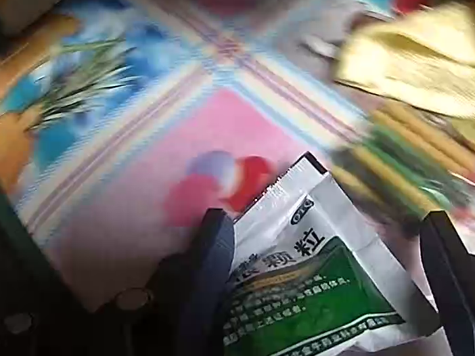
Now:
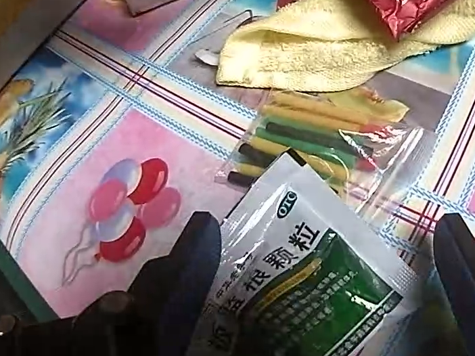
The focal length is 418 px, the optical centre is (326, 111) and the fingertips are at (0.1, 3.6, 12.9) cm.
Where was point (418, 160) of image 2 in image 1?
out of view
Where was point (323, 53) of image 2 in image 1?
[451, 74]
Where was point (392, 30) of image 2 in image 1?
out of view
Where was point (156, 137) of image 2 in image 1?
[258, 130]
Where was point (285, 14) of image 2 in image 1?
[415, 21]
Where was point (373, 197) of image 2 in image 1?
out of view
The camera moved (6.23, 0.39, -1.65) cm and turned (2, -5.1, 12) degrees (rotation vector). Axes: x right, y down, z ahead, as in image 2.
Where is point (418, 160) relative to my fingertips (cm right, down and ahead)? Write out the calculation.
Same point in image 1: out of view, so can't triangulate
Depth by eye ~ 15.0 cm
Right of the camera = (x - centre x) * depth / focal length = (418 - 326) * 15.0 / 418 = 3.3 cm
Down from the camera = (y - centre y) * depth / focal length = (160 - 111) * 15.0 / 418 = 1.8 cm
Offset = (right, down, depth) - fingertips = (3.3, 1.8, 15.0) - (0.1, 3.6, 12.9) = (3.2, -1.8, 2.1) cm
Would closing now pinch that exact spot? no
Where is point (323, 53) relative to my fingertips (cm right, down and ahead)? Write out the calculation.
Same point in image 1: (451, 74)
Lens distortion: small
Without the rotation = (451, 74) rotated by (-2, 5.1, -12) degrees = (483, 58)
Shift in x = 483 - 323 = 160 px
Pixels from centre = 483 - 326 = 157 px
Depth = (focal length * move right - pixels from centre * move ahead) / shift = (418 * 6.23 - 157 * (-1.65)) / 160 = (2604.14 - (-259.05)) / 160 = 2863.19 / 160 = 17.9 cm
Right of the camera = (x - centre x) * depth / focal length = (323 - 326) * 17.9 / 418 = -0.1 cm
Down from the camera = (y - centre y) * depth / focal length = (53 - 111) * 17.9 / 418 = -2.5 cm
Offset = (right, down, depth) - fingertips = (-0.1, -2.5, 17.9) - (0.1, 3.6, 12.9) = (-0.2, -6.1, 5.0) cm
Would closing now pinch that exact spot? no
